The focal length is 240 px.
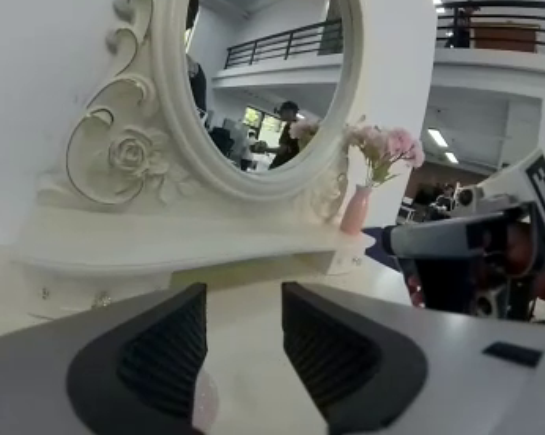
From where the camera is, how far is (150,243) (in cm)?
28.0

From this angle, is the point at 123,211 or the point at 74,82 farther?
the point at 123,211

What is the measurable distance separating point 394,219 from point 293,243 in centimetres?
98.2

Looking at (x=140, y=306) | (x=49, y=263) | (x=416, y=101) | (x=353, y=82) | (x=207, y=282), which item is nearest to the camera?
(x=140, y=306)

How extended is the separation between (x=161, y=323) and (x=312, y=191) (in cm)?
54.7

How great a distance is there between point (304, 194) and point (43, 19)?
23.23 inches

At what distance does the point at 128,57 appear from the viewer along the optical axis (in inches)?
8.85

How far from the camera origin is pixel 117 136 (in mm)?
260

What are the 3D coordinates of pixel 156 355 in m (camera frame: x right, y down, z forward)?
(-0.036, 0.047, 0.069)

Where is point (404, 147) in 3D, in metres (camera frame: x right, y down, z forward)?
(0.313, -0.154, 0.516)

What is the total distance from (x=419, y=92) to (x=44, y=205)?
4.357 ft

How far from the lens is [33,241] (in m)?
0.18

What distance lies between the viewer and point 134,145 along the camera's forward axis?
0.890ft

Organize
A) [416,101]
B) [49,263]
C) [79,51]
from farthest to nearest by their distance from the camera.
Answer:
[416,101] → [79,51] → [49,263]

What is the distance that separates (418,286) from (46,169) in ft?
1.44

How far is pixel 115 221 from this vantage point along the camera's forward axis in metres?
0.29

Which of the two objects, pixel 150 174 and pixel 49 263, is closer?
pixel 49 263

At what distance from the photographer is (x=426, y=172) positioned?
5.84 meters

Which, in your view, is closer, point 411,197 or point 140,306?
point 140,306

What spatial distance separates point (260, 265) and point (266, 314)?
0.513 feet

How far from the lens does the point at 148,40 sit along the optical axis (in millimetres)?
228

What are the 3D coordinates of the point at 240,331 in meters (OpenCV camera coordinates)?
(-0.042, 0.161, 0.324)

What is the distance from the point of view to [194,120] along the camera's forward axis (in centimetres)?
31.5
